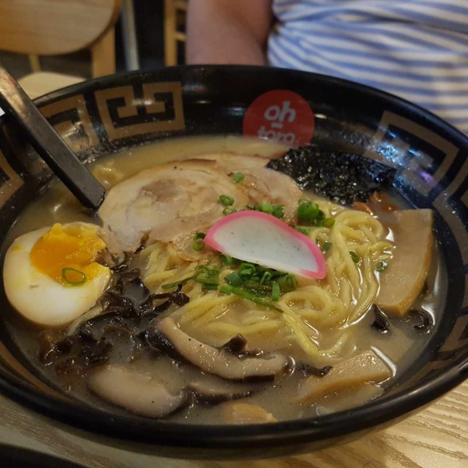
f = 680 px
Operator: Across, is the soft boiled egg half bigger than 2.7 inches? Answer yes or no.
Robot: no
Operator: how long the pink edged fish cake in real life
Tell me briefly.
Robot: Best guess, 2.0 inches.
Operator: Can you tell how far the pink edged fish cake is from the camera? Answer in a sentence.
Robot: That's 11.1 inches.
